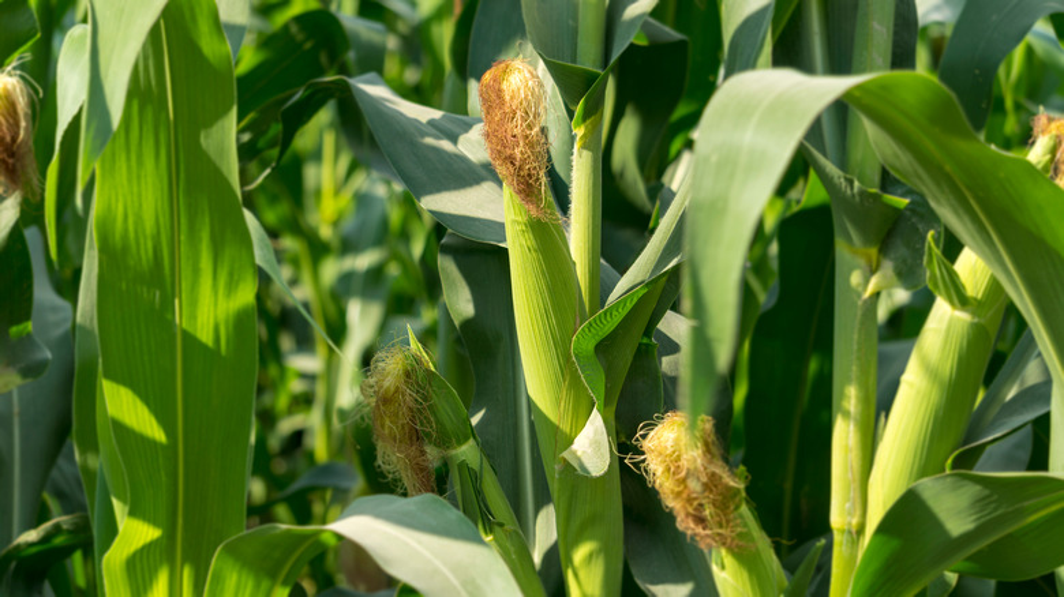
Prompt: How big is the tip of corn ear at (x=517, y=131) along its longest side? Measure in cm.
Response: 10.3

Prompt: Give your best guess for how wide the green husk at (x=936, y=389) is. Measure in cm.
Response: 5.1

Prompt: Not the length, the width: how wide is the green stem at (x=587, y=210)? Measure in cm.
Response: 2.0

